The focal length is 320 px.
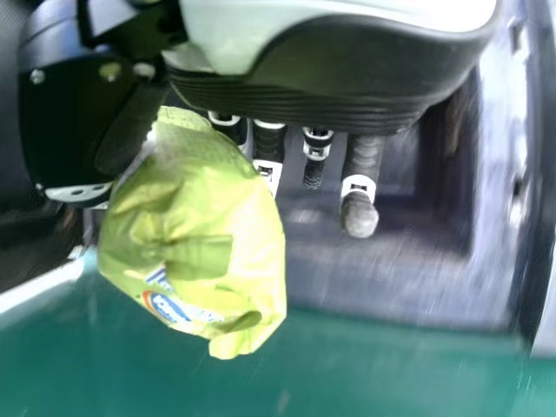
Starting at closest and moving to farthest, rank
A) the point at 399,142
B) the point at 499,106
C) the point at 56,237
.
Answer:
the point at 499,106
the point at 56,237
the point at 399,142

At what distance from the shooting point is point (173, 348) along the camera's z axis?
165 mm

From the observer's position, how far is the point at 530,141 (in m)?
0.158

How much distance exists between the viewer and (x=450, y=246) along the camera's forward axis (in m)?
0.205

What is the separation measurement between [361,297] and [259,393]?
8.9 centimetres

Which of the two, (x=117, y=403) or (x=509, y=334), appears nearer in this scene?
(x=117, y=403)

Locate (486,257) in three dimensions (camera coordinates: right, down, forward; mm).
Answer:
(108, 32, 172)

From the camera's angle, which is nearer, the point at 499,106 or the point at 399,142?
the point at 499,106

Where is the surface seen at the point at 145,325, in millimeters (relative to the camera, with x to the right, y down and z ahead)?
(-99, 77, 183)

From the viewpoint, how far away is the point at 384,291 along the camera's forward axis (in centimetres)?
19.4

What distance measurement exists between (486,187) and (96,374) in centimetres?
23.6

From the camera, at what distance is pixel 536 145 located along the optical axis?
15.7cm

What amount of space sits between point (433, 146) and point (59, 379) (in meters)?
0.489

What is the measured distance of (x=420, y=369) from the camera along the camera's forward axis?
153 millimetres

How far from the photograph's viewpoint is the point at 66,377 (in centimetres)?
12.6

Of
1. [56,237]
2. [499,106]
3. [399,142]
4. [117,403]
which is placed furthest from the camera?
[399,142]

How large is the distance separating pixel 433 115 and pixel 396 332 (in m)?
0.360

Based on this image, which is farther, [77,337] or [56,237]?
[56,237]

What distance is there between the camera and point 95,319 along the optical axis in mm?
182

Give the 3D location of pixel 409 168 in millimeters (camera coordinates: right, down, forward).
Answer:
(163, -53, 475)

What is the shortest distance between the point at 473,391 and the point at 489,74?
17.5 cm

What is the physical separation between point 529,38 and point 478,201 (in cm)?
10.6

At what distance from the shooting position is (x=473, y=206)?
176mm
